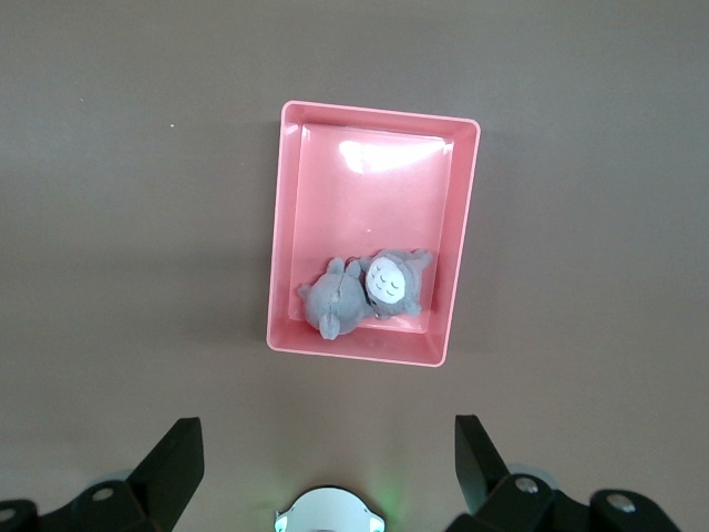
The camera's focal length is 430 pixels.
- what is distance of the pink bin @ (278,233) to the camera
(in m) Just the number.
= 0.561
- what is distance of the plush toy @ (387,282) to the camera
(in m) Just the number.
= 0.585
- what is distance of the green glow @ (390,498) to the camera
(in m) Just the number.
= 0.734
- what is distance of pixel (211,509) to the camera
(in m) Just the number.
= 0.746
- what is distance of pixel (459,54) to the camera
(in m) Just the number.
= 0.588
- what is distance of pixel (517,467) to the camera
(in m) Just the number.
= 0.716
